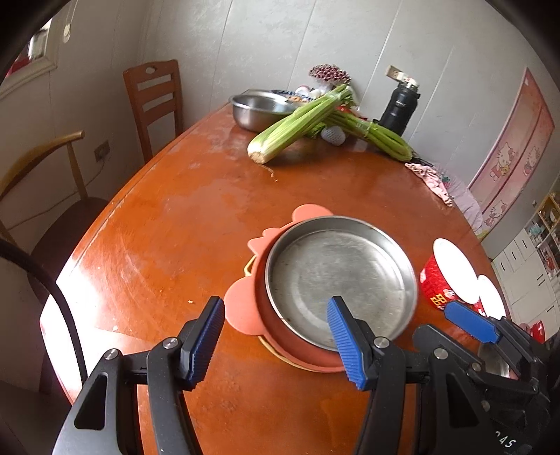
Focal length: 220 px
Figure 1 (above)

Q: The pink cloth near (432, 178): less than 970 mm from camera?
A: yes
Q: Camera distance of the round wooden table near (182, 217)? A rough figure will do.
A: 233 mm
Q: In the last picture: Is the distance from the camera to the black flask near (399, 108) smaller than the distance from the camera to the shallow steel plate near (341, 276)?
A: no
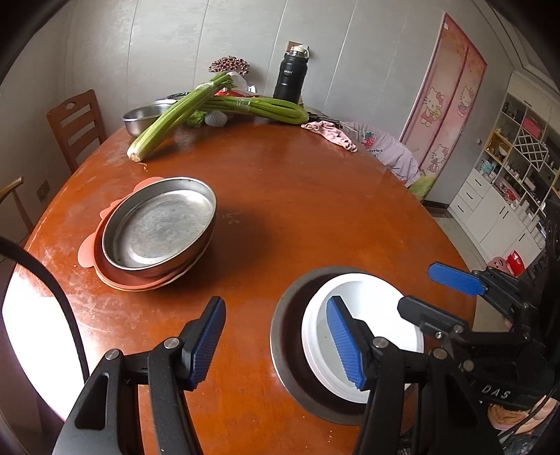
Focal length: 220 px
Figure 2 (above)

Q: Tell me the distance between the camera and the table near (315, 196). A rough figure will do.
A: 364 mm
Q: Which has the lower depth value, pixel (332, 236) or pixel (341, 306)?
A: pixel (341, 306)
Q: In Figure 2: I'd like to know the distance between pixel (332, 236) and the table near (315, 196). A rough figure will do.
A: 98 mm
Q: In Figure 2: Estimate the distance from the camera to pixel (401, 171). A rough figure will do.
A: 1169 mm
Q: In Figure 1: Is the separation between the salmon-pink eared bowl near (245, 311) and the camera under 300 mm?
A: yes
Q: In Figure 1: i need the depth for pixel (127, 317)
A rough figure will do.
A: 146 mm
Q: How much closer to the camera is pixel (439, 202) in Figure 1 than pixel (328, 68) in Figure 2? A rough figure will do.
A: 425 mm
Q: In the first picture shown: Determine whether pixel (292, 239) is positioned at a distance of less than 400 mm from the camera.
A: yes
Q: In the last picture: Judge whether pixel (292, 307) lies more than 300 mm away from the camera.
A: no
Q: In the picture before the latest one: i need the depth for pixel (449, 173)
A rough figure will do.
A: 978 mm
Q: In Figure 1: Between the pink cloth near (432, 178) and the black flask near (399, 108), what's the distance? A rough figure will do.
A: 271 mm
